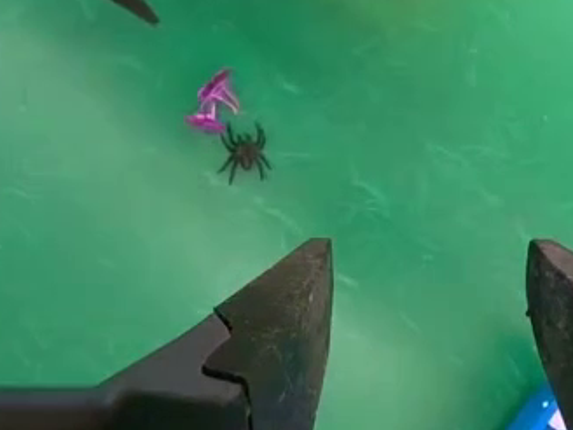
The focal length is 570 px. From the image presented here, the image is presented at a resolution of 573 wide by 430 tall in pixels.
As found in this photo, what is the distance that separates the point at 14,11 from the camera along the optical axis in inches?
13.24

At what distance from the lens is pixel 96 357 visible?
0.33 m

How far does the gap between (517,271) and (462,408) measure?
7.8cm

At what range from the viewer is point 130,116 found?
0.33 meters

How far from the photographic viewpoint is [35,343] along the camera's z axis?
0.33 m

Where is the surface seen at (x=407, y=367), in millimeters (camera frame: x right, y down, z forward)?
(65, 81, 302)

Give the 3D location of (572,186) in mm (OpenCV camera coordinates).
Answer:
(155, -15, 288)

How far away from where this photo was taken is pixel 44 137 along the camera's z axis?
333 mm

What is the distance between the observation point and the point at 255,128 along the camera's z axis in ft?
1.03

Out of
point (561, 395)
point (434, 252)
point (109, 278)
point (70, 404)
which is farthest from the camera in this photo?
point (109, 278)

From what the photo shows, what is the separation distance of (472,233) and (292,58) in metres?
0.14

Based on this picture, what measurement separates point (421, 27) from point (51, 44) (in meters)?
0.20

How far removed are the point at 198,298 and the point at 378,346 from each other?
0.10 meters

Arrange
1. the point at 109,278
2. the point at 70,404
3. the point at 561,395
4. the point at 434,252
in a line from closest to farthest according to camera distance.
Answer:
the point at 70,404 → the point at 561,395 → the point at 434,252 → the point at 109,278

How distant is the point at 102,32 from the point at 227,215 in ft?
0.41

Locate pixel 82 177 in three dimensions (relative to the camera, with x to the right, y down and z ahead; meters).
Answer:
(-0.107, -0.021, 0.329)

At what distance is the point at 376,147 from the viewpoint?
305 millimetres

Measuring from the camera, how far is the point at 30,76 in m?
0.33

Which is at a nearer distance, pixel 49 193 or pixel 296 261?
pixel 296 261

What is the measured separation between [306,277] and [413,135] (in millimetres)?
230

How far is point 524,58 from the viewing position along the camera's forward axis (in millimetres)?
292

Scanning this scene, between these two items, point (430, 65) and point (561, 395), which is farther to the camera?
point (430, 65)
